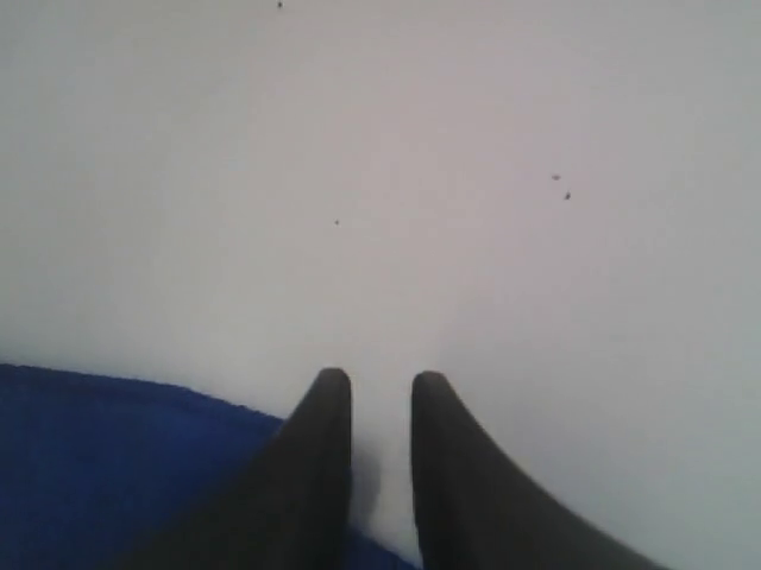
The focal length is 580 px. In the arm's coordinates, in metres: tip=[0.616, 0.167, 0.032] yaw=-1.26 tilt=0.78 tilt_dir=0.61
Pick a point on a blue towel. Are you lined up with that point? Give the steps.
Blue towel: pixel (107, 456)
Spot straight below the gripper: (400, 425)
Gap right in the picture ~ -0.076 m
Gap up in the picture ~ -0.007 m
Picture right, in the arm's axes = (cos(yaw), sin(yaw)) = (cos(-1.26), sin(-1.26)) = (0.306, -0.952)
Picture up, in the arm's axes = (-sin(yaw), cos(yaw)) = (0.952, 0.306)
Move = gap right * picture right + gap up * picture up = -0.076 * (0.306, -0.952) + (-0.007) * (0.952, 0.306) = (-0.030, 0.070) m
Goal = tip + move = (0.616, 0.167) + (-0.030, 0.070) = (0.586, 0.237) m
Length of the move = sqrt((-0.030)**2 + 0.070**2) = 0.076 m
Lined up (within 0.02 m)? 0.076 >= 0.02, so no
